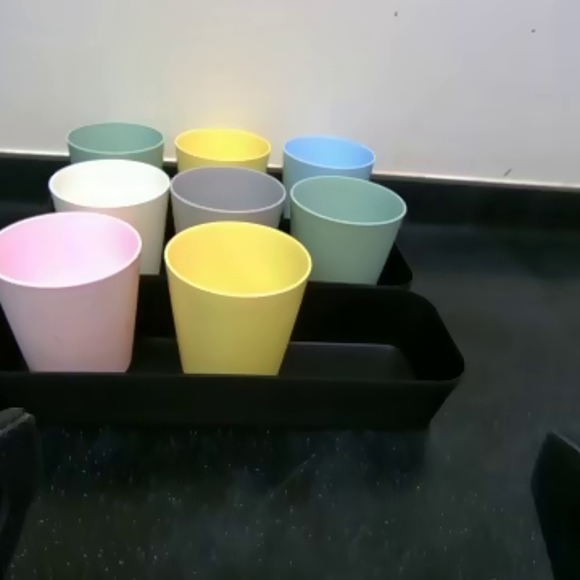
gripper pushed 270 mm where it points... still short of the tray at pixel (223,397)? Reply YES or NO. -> NO
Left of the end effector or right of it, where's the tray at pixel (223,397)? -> left
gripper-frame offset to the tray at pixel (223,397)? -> left 28 mm; down 94 mm; forward 144 mm
